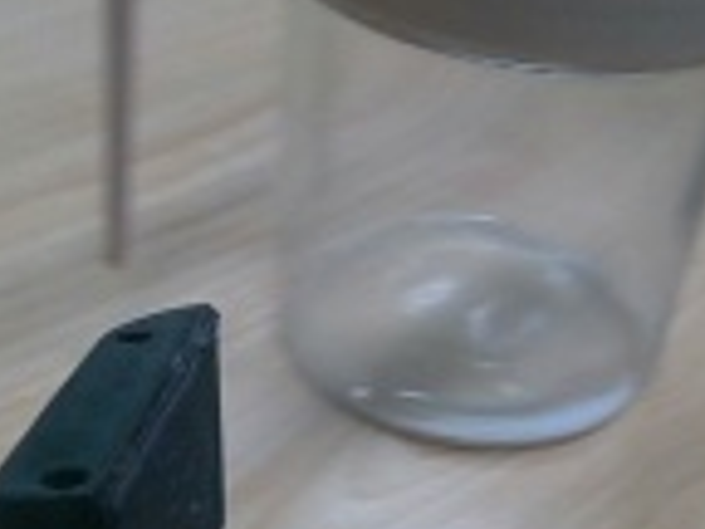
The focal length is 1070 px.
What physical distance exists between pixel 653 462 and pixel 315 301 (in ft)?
0.23

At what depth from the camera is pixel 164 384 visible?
0.09 m

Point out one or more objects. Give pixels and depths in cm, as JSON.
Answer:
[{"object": "jar", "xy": [501, 139], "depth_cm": 15.7}]

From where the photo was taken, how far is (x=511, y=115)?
15.5 cm

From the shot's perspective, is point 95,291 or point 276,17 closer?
point 95,291

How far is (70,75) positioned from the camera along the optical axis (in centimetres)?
29.9

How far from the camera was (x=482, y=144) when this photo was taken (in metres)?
0.16

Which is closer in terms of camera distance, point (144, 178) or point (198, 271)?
point (198, 271)

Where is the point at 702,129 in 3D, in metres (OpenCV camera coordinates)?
(0.054, -0.021, 0.165)

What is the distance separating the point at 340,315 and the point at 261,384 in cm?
2.5

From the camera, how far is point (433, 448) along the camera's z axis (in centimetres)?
19.2

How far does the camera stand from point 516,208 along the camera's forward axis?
0.17m

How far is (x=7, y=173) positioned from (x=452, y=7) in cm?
14.6

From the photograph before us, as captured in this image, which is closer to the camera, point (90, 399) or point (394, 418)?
point (90, 399)

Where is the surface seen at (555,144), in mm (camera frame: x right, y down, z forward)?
(30, -18, 158)

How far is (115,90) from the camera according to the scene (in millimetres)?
175

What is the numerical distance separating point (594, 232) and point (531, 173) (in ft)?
0.05

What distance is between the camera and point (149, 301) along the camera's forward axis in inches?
8.68
